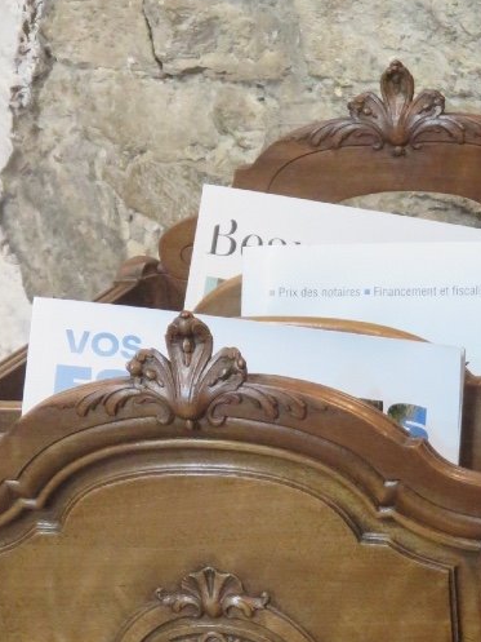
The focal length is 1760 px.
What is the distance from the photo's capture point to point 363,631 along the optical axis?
3.41 feet

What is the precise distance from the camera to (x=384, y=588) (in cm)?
103

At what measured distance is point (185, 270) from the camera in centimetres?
152

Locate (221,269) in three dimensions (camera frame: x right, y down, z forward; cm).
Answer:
(-2, -4, 146)

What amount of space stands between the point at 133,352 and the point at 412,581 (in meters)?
0.31

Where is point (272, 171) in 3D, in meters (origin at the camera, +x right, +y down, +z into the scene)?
(0.03, -0.13, 1.52)

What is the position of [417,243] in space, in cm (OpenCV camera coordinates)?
(13, -6, 132)

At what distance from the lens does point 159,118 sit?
180 centimetres

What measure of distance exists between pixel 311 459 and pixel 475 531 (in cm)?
10

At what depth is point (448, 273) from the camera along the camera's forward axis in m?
1.31

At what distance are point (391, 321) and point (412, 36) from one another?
0.36m

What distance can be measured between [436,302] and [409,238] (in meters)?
0.15

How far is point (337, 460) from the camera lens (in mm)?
1006

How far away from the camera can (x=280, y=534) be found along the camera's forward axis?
1034mm

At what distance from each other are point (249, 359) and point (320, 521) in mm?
161

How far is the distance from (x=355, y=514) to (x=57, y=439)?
0.18 meters

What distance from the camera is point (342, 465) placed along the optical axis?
1.01 m

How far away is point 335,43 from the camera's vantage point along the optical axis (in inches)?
63.9
